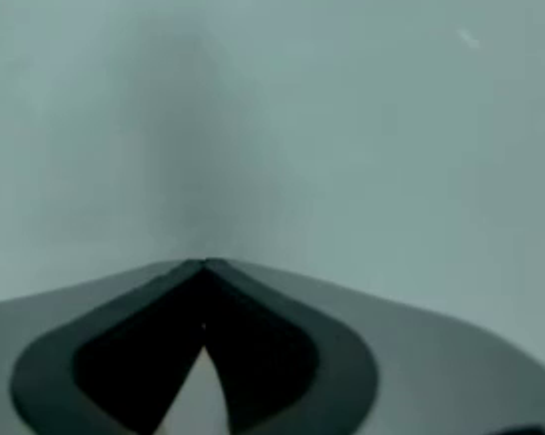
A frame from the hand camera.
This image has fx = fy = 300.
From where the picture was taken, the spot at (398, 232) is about 7.2 inches away.
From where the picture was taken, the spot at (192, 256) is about 8.6 inches away.
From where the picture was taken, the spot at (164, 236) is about 8.8 inches away.
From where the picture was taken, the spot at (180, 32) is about 7.8 inches away.
